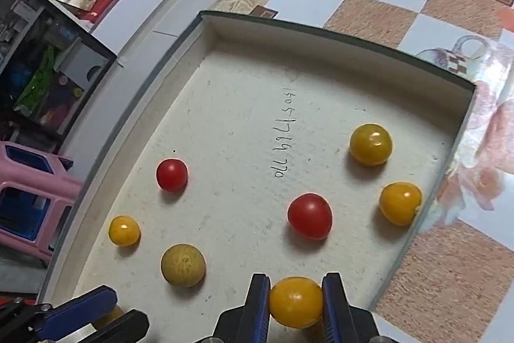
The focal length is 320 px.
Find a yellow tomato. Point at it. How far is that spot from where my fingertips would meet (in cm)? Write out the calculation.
Where the fingertips would meet: at (296, 292), depth ≈ 12.9 cm
Yellow tomato: at (297, 303), depth ≈ 11.3 cm
Forward = object depth − fingertip depth = 11.3 − 12.9 = -1.6 cm
Right of the fingertips ≈ 0.0 cm
Down from the fingertips ≈ 0.0 cm
Straight-line distance = √(forward² + right² + down²) = √((-1.6)² + 0.0² + 0.0²) = 1.6 cm
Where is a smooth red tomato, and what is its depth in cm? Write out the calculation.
Location: (308, 213)
Opposite edges: (290, 205), (331, 225)
Size in the image = √((331 − 290)² + (225 − 205)²) = 46 px
Actual size ≈ 2.4 cm
Depth = focal length × actual size ÷ size in the image = 320 × 2.4 ÷ 46 = 16.7 cm
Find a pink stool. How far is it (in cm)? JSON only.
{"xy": [31, 190], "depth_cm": 85.4}
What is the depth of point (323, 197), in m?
0.179
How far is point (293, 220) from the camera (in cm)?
16.4
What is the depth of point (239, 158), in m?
0.202
